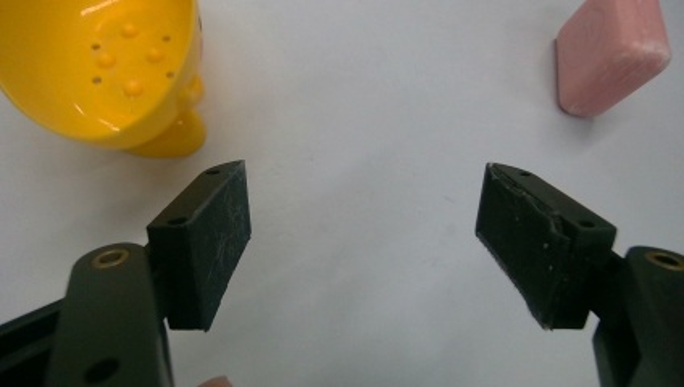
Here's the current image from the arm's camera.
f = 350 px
- i need the depth for the yellow bowl seen at (104,73)
Use a full sentence.
- The depth of the yellow bowl seen at (104,73) is 160 mm.
- Need to know if the spot at (231,332) is further from the camera than the spot at (520,153).
- no
- Of the spot at (681,183) and the spot at (120,97), which is a longer way from the camera? Use a full sentence.
- Between the spot at (120,97) and the spot at (681,183), the one that lies farther from the camera is the spot at (681,183).
